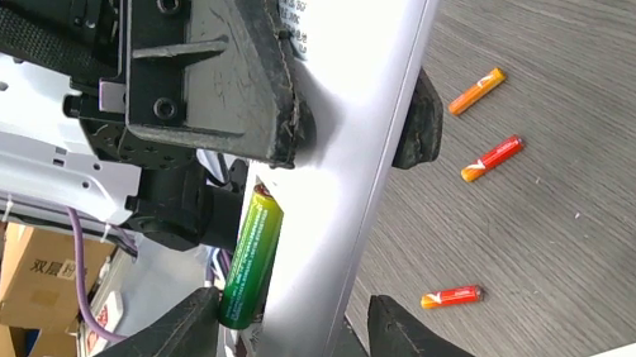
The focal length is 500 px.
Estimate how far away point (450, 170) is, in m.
0.36
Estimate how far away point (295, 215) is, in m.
0.11
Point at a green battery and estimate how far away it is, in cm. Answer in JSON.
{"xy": [256, 247], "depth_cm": 12.6}
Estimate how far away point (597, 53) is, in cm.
29.1
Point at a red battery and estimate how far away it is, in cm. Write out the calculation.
Position in the image: (470, 294)
Edges: (420, 301), (482, 292)
Span in the image = sqrt((482 - 420)^2 + (301 - 292)^2) = 63 px
Physical span ≈ 4.3 cm
Distance from the camera = focal length * physical span / span in the image = 500 * 4.3 / 63 = 34.1 cm
